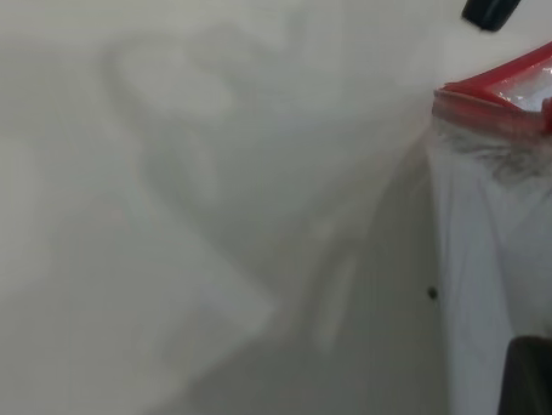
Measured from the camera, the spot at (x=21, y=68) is 25.6 cm away.
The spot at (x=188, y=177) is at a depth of 25.7 cm.
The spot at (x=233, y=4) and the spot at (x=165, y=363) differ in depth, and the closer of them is the spot at (x=165, y=363).
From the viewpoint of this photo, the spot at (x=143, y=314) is 23.3 cm away.
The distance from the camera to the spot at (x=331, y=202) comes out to 26.8 cm.
